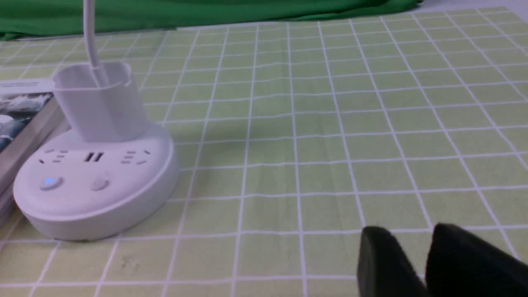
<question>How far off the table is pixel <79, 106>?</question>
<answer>7.1cm</answer>
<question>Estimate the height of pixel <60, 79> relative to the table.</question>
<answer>8.8cm</answer>
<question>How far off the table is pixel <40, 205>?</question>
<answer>3.1cm</answer>
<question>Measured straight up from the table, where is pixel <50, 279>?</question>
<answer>0.0cm</answer>
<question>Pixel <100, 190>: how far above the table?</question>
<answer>3.2cm</answer>
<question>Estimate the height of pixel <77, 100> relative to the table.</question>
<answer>7.8cm</answer>
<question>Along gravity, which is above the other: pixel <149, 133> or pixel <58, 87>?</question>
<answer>pixel <58, 87></answer>
